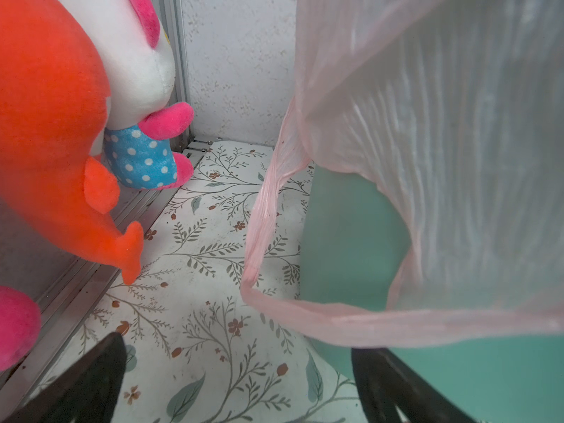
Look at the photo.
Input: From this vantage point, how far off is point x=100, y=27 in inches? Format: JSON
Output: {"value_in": 5.4}
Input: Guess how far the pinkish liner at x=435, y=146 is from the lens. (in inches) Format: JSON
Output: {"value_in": 2.6}
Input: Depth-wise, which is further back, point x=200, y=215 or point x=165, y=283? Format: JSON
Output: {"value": "point x=200, y=215"}
